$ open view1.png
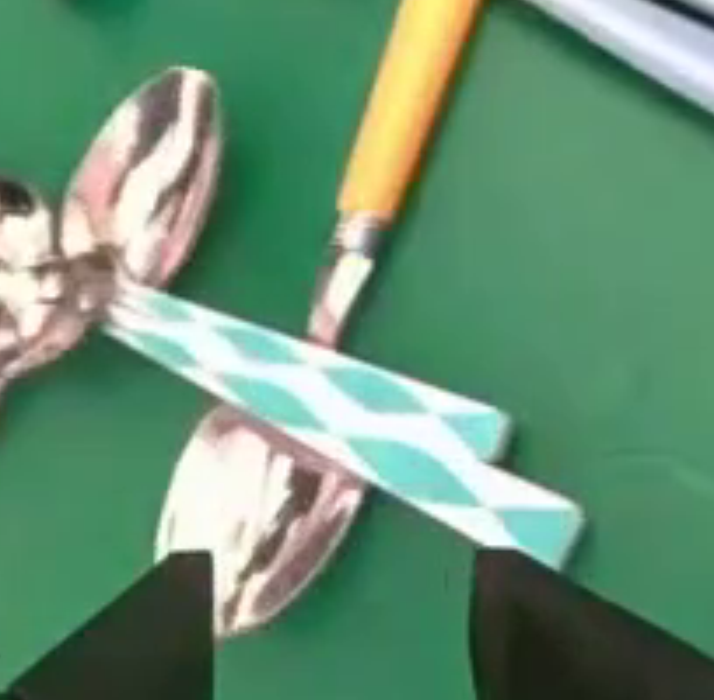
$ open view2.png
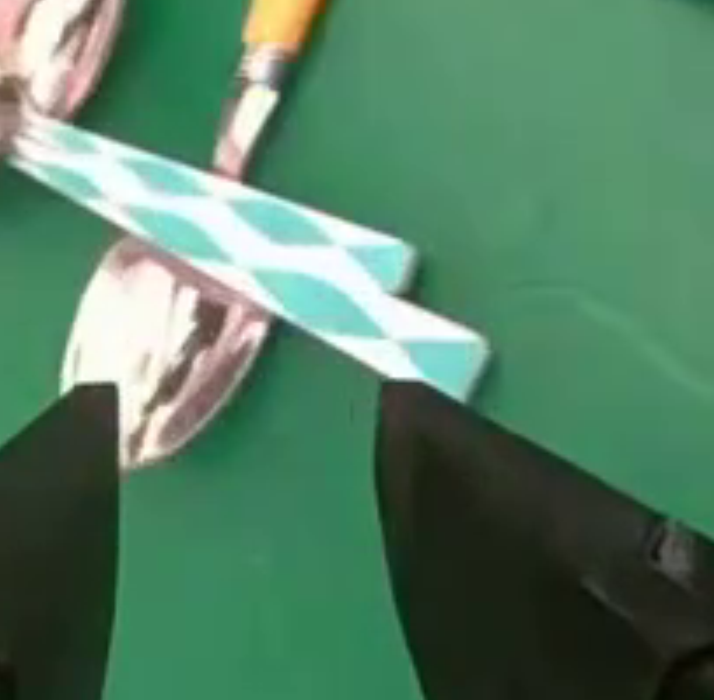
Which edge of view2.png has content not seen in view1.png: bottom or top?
Bottom

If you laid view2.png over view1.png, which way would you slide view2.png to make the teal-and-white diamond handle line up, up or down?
Down

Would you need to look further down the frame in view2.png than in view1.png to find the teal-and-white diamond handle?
No

